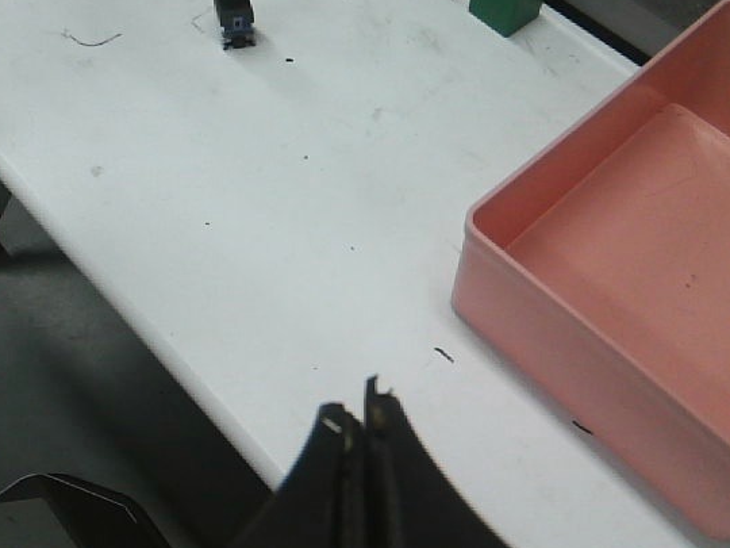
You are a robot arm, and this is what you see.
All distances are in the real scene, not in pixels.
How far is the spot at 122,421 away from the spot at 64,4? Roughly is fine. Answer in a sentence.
I get 0.77 m.
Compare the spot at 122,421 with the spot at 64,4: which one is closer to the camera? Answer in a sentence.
It looks like the spot at 64,4 is nearer.
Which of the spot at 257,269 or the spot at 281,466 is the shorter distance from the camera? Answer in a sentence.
The spot at 281,466 sits closer.
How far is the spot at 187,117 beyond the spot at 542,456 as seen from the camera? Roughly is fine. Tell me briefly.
Around 0.11 m, I think.
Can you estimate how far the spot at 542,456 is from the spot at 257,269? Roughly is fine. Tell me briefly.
Roughly 0.22 m in a straight line.
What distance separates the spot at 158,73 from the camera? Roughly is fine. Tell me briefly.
Around 0.54 m.
